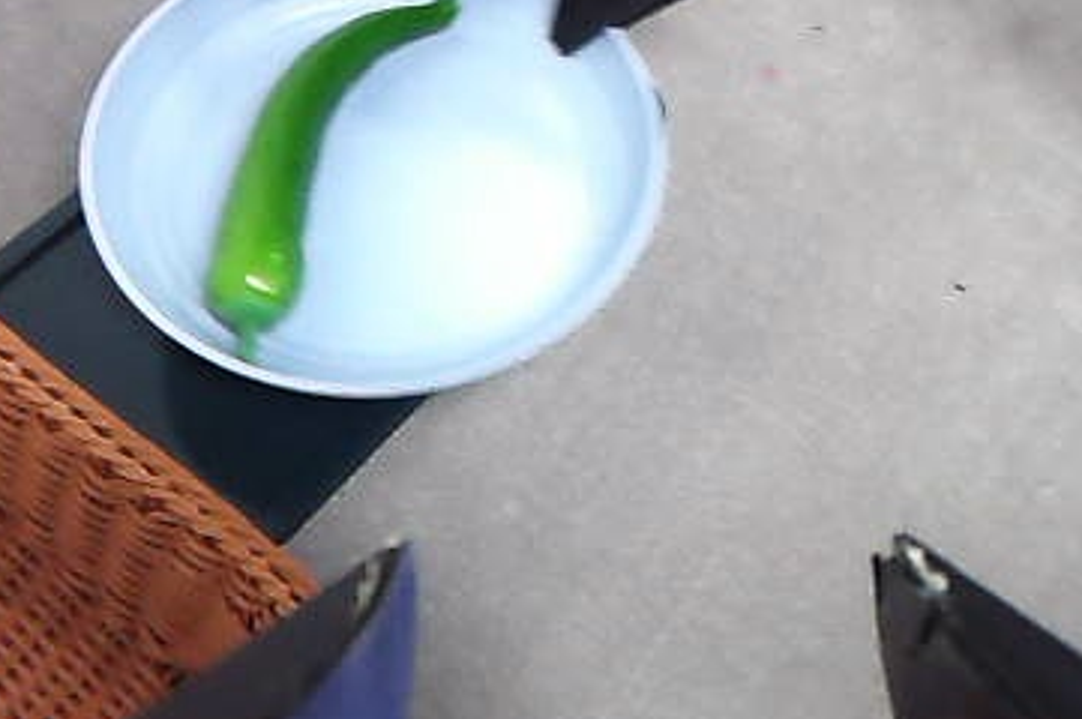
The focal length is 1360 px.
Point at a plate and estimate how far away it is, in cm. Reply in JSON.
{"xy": [484, 220], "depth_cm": 54.4}
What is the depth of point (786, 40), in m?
0.620
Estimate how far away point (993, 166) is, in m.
0.589
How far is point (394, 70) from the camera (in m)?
0.580
